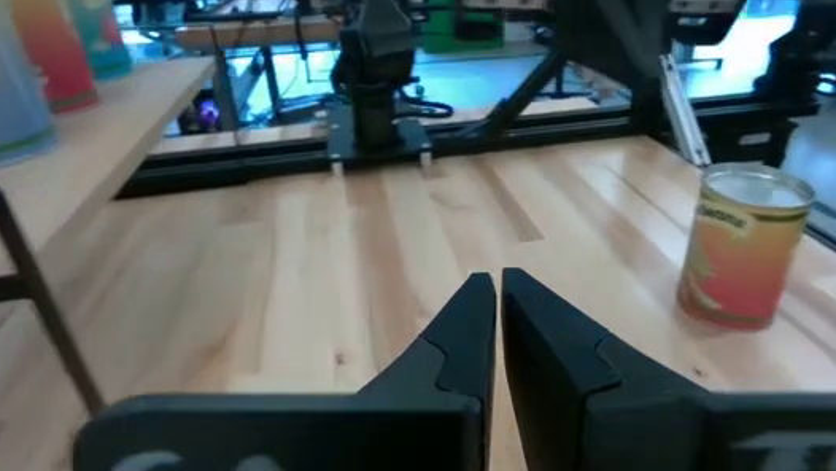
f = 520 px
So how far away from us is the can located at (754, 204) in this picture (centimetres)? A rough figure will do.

32

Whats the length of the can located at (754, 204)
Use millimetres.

115

